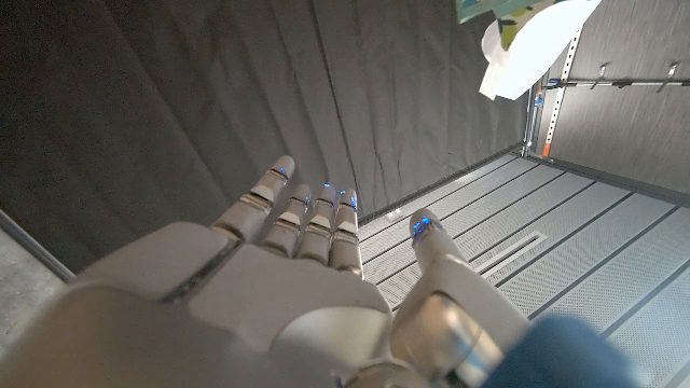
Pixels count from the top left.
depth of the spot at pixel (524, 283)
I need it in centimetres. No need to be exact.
135cm
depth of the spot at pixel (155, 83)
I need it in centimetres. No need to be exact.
51cm
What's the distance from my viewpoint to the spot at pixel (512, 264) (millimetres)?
1445mm
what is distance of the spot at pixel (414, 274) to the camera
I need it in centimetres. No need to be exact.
154cm
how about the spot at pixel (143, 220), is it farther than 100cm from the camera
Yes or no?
no
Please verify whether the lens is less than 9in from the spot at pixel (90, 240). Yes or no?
no
